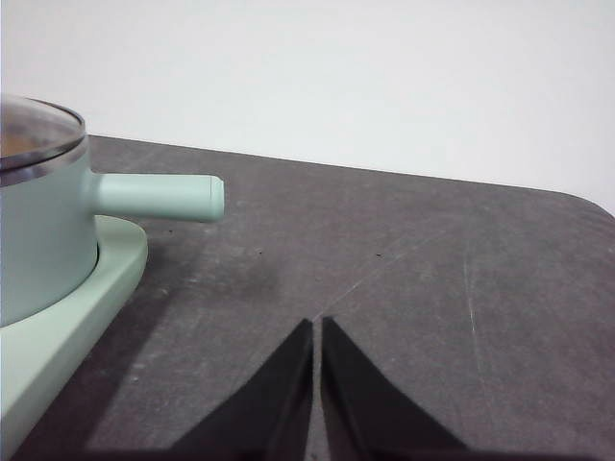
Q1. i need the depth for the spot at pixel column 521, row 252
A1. 52.9 cm

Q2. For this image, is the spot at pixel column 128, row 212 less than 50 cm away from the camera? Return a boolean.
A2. True

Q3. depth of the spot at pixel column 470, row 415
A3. 29.5 cm

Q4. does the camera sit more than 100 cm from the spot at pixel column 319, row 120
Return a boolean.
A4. False

